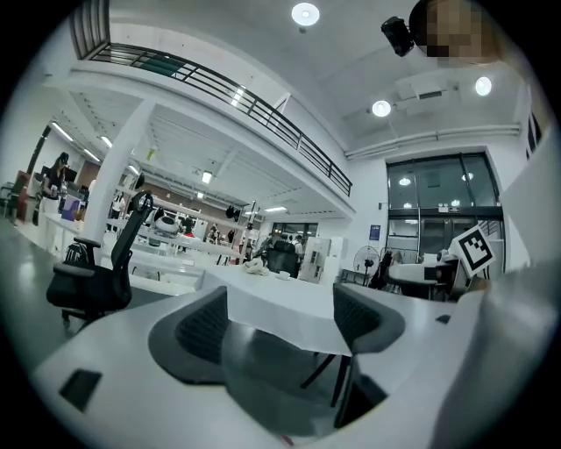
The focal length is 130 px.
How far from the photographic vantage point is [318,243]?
417.1 cm

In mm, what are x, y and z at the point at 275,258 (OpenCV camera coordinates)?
(-73, 522, 1923)

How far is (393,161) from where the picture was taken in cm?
324.8

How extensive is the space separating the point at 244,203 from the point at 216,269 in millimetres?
1411

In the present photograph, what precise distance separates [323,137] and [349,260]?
3686 millimetres

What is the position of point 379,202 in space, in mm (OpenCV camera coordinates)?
(2856, -616, 3274)

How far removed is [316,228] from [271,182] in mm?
2639

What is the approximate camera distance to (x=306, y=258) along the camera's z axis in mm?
4275

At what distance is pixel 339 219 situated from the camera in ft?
13.59

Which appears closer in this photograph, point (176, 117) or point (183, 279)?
point (176, 117)

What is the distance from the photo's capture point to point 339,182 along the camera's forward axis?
3.56 meters

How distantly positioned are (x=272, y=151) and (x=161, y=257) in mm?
2411

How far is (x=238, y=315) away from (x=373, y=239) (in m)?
3.74

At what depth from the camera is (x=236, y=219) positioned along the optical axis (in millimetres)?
2424

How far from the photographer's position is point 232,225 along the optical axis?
5.888ft

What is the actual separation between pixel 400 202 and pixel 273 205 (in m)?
4.00

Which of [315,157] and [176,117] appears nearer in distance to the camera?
[176,117]

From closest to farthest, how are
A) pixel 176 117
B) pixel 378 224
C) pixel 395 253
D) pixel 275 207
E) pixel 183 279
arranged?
pixel 176 117, pixel 183 279, pixel 395 253, pixel 378 224, pixel 275 207

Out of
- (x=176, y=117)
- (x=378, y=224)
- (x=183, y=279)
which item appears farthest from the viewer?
(x=378, y=224)

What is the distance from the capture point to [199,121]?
1.31 meters

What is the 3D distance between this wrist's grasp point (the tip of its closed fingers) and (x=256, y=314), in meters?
0.66

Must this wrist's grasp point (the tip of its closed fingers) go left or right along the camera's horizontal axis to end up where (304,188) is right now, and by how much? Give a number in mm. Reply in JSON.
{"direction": "right", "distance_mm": 498}

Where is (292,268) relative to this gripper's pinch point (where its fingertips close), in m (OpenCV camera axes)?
(0.168, 0.626, 1.789)

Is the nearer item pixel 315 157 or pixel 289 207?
pixel 315 157

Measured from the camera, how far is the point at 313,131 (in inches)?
122.46

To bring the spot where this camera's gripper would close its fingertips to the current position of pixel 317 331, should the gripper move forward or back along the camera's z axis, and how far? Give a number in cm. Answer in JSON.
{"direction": "forward", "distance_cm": 38.0}

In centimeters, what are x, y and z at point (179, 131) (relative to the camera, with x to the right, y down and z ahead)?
(-189.0, -171.0, 179.5)
